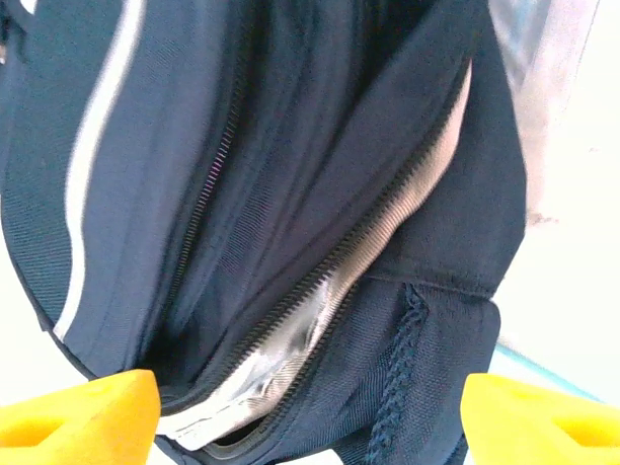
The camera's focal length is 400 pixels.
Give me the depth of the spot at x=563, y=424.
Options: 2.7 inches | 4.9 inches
2.7 inches
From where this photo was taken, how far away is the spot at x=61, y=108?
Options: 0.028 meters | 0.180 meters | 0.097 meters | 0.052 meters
0.180 meters
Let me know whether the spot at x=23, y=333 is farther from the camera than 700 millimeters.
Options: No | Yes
No
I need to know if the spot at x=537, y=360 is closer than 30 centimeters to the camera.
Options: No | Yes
Yes
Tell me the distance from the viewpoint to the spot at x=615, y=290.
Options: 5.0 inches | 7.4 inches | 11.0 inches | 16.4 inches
5.0 inches
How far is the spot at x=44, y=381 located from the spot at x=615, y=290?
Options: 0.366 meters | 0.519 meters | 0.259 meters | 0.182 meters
0.519 meters
